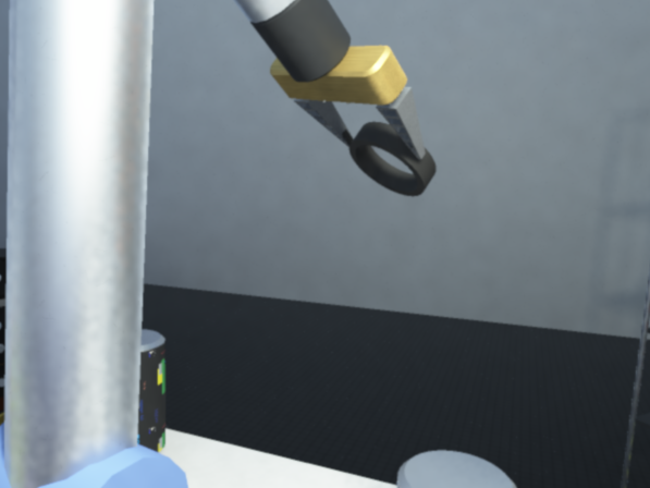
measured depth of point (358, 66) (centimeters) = 43.6
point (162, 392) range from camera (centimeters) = 54.5
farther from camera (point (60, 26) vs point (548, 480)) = point (548, 480)
